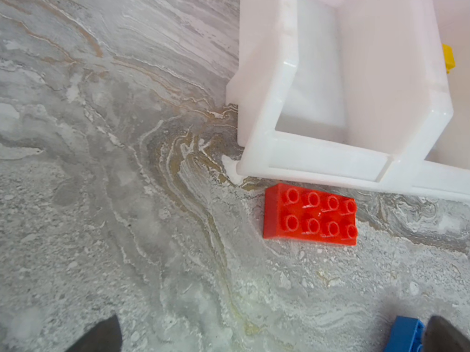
(1) In the image, does the bins at pixel (374,41) appear up or down from the bricks?
Solution: up
(2) The bins at pixel (374,41) must be brought in line with the gripper. Does it move left or right in the image?
Solution: left
(3) How should the gripper move laterally to line up with the bricks: to the right or to the left?
Solution: right
